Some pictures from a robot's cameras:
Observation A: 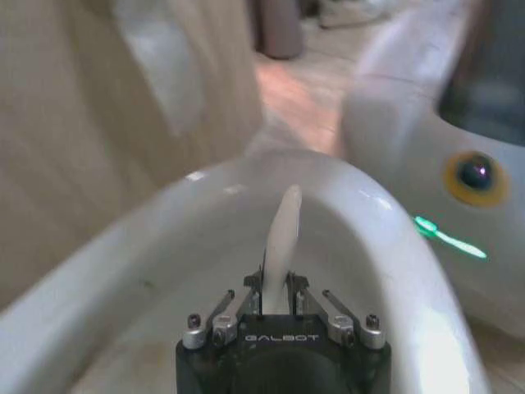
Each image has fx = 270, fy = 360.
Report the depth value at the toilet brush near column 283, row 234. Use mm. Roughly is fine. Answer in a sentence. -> I'd say 206 mm.
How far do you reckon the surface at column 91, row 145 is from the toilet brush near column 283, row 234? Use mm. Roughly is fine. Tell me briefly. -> Straight line: 480 mm.
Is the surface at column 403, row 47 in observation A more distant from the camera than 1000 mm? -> No.
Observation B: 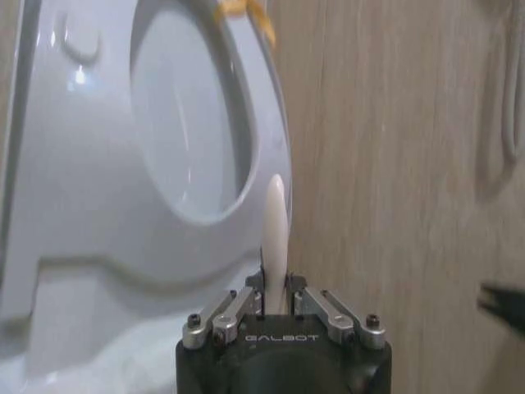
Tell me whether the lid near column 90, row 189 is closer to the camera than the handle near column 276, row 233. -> No.
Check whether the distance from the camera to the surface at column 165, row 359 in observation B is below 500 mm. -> Yes.
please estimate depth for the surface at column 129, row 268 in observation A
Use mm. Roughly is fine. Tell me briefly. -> Looks like 298 mm.
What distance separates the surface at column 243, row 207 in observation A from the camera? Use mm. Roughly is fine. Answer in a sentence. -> The camera is 314 mm from the surface at column 243, row 207 in observation A.
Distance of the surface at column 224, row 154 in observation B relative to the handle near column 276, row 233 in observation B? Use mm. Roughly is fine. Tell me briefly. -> About 281 mm.
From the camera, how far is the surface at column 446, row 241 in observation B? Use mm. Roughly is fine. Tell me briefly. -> Depth: 559 mm.
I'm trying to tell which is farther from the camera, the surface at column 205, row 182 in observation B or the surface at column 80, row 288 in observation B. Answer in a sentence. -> The surface at column 205, row 182 in observation B sits farther back.
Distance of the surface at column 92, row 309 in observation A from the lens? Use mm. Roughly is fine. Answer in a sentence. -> That's 285 mm.
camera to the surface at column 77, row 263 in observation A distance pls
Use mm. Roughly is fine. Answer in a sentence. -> It's roughly 297 mm from the lens.
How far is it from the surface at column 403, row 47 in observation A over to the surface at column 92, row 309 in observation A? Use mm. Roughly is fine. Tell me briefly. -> Roughly 848 mm in a straight line.
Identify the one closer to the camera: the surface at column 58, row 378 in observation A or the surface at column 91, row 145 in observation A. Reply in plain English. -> The surface at column 58, row 378 in observation A, by the look of it.
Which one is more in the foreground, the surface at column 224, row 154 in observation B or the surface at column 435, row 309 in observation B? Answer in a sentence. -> It looks like the surface at column 224, row 154 in observation B is nearer.
